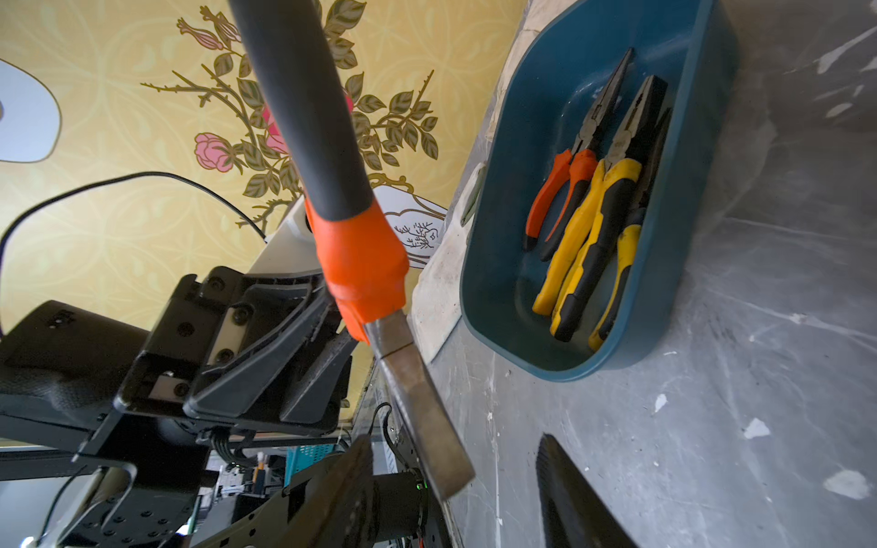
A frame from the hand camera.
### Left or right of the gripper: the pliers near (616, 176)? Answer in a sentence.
For alignment with the pliers near (616, 176), the direction of travel is right.

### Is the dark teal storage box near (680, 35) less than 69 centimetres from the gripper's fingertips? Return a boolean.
True

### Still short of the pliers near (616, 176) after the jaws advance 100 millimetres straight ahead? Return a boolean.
True

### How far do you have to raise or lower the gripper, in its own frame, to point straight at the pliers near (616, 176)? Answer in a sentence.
The TCP, moving up or down in the gripper frame to center on the pliers near (616, 176), needs to go 5.0 centimetres up.

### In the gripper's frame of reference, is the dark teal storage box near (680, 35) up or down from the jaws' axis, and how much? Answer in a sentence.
In the end effector's frame, the vertical correction needed to align with the dark teal storage box near (680, 35) is 13.1 centimetres up.

